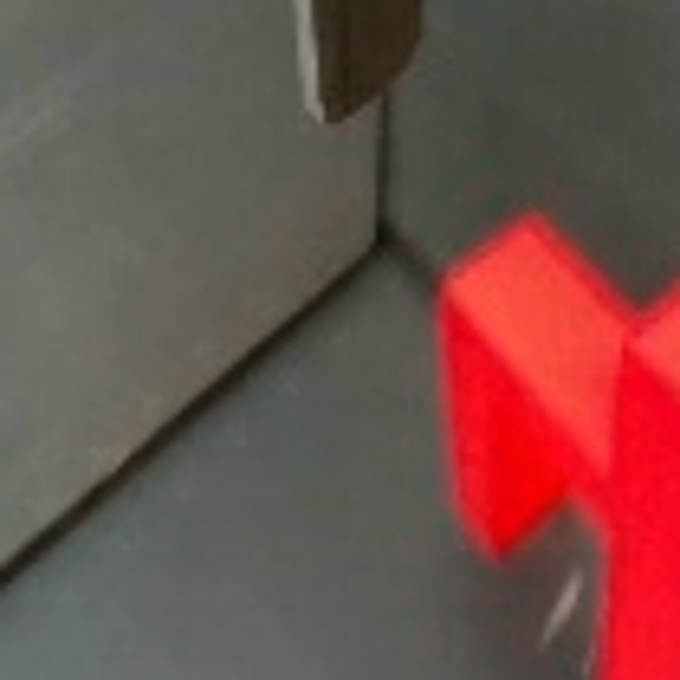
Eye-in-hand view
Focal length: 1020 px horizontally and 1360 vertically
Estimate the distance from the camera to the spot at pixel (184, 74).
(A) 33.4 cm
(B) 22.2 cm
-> (A)
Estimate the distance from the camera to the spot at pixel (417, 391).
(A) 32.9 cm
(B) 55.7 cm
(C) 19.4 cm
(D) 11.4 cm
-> (A)
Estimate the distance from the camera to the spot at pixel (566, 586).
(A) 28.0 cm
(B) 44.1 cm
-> (A)
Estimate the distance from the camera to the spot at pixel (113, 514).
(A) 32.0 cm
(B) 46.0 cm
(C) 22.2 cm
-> (A)
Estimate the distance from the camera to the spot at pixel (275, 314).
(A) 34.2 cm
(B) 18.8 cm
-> (A)
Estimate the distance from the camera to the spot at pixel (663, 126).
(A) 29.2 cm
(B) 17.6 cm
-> (A)
